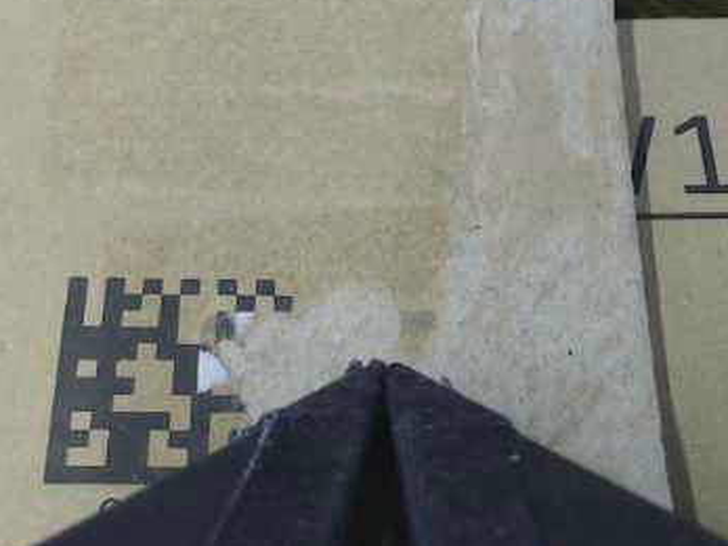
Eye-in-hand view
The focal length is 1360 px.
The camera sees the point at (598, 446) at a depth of 17.5 cm.
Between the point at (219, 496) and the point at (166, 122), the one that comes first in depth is the point at (219, 496).
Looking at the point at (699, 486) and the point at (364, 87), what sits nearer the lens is the point at (699, 486).
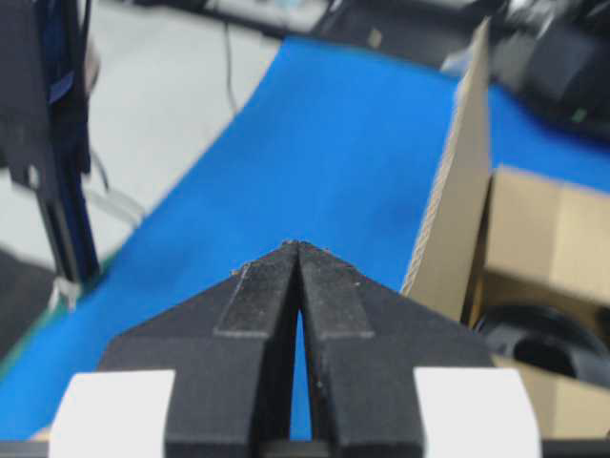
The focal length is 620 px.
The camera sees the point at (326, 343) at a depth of 8.9 cm.
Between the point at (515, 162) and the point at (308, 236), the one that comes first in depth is the point at (308, 236).
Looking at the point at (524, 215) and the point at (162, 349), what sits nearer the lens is the point at (162, 349).
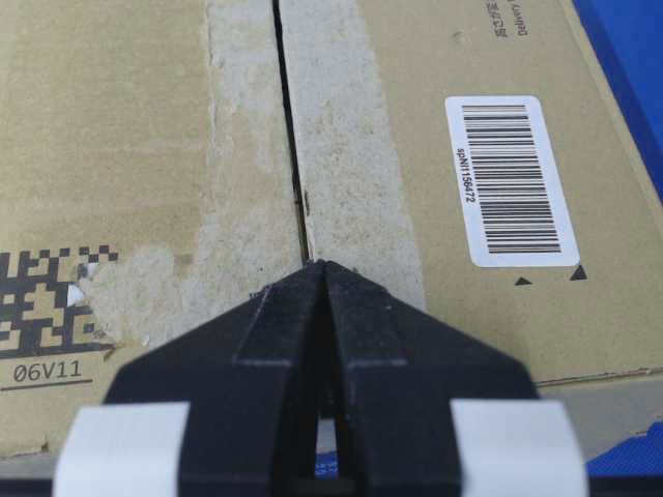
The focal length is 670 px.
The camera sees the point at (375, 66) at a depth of 21.6 cm.
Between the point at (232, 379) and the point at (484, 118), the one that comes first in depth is the point at (232, 379).
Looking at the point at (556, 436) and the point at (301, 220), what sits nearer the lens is the point at (556, 436).
